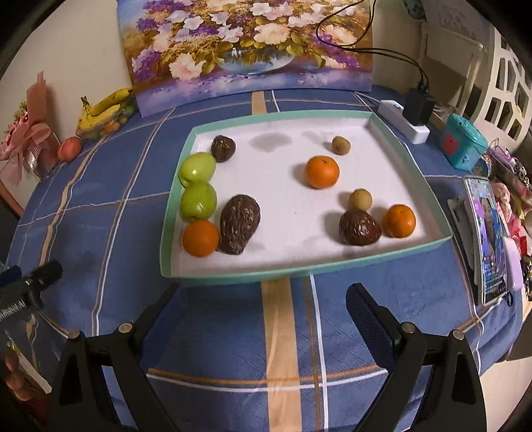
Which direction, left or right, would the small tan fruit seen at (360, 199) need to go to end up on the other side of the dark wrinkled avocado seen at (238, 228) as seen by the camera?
left

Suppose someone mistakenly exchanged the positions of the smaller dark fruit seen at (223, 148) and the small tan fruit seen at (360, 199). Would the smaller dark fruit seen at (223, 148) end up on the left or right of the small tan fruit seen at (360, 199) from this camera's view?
right

